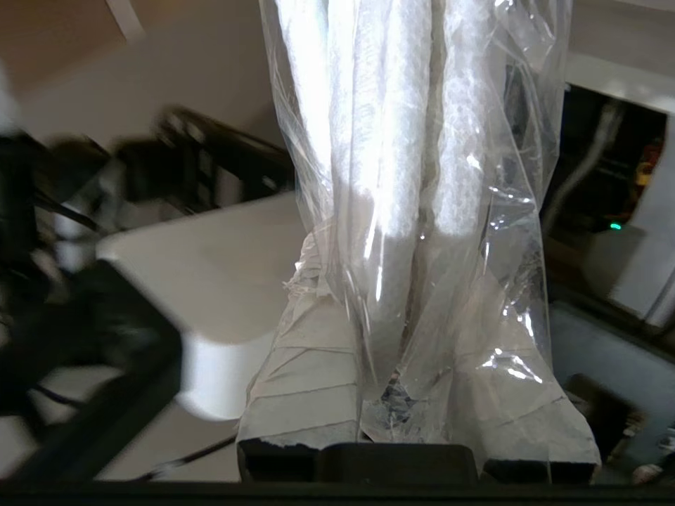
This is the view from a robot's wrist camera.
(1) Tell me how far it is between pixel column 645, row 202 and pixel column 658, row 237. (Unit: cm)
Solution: 6.7 cm
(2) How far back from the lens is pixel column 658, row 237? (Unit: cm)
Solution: 73.1 cm
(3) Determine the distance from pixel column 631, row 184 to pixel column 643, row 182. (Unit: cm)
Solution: 1.8 cm
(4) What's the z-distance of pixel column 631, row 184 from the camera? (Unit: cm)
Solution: 73.0 cm
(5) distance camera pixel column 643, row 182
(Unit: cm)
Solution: 71.3 cm
